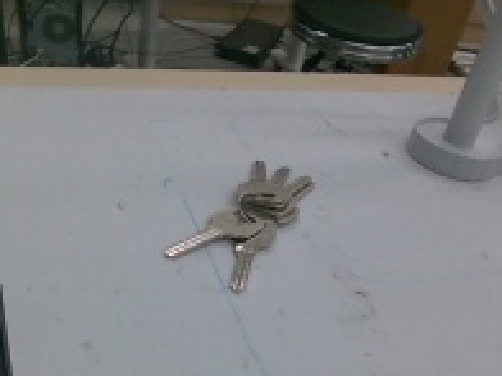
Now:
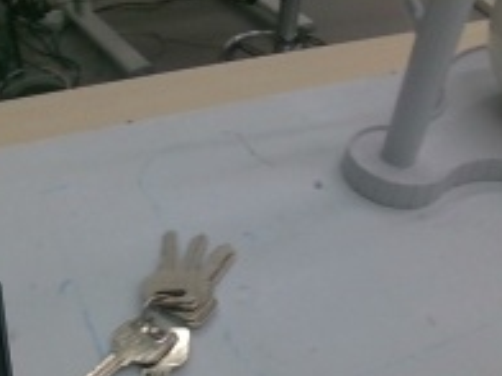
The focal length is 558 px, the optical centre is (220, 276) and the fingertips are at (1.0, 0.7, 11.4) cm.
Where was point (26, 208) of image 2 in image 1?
[134, 128]
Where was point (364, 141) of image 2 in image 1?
[429, 126]
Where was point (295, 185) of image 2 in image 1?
[366, 151]
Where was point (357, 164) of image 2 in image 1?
[422, 138]
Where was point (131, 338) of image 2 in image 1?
[225, 221]
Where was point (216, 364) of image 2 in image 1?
[298, 251]
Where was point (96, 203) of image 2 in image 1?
[194, 134]
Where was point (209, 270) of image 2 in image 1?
[293, 189]
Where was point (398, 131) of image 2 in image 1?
[458, 121]
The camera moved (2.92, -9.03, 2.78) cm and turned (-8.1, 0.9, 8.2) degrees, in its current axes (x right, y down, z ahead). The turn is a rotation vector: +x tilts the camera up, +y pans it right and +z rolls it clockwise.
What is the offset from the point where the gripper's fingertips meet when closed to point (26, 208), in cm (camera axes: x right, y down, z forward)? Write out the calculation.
In image 1: (134, 128)
Lens distortion: small
With the camera's turn undone = (134, 128) rotated by (8.1, -0.9, -8.2) degrees = (94, 55)
Disparity in y = 55 - 208 = -153 px
Pixels from centre = 55 - 276 = -221 px
Depth = (focal length * move down - pixels from centre * move ahead) / disparity = (558 * (-9.03) - (-221) * 2.78) / (-153) = (-5038.74 - (-614.38)) / (-153) = -4424.36 / (-153) = 28.9 cm
Right of the camera = (x - centre x) * depth / focal length = (26 - 220) * 28.9 / 558 = -10.0 cm
Down from the camera = (y - centre y) * depth / focal length = (208 - 276) * 28.9 / 558 = -3.5 cm
Offset = (right, down, depth) - fingertips = (-10.0, -3.5, 28.9) - (1.0, 0.7, 11.4) = (-11.0, -4.2, 17.5) cm
Would the fingertips close on that exact spot? no
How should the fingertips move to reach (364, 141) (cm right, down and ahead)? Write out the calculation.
In image 1: (429, 126)
Lens distortion: small
With the camera's turn undone = (429, 126) rotated by (8.1, -0.9, -8.2) degrees = (400, 9)
Disparity in y = 9 - 141 = -132 px
Pixels from centre = 9 - 276 = -267 px
Depth = (focal length * move down - pixels from centre * move ahead) / disparity = (558 * (-9.03) - (-267) * 2.78) / (-132) = (-5038.74 - (-742.26)) / (-132) = -4296.48 / (-132) = 32.5 cm
Right of the camera = (x - centre x) * depth / focal length = (364 - 220) * 32.5 / 558 = 8.4 cm
Down from the camera = (y - centre y) * depth / focal length = (141 - 276) * 32.5 / 558 = -7.9 cm
Offset = (right, down, depth) - fingertips = (8.4, -7.9, 32.5) - (1.0, 0.7, 11.4) = (7.4, -8.6, 21.1) cm
Would the fingertips close on that exact spot? no
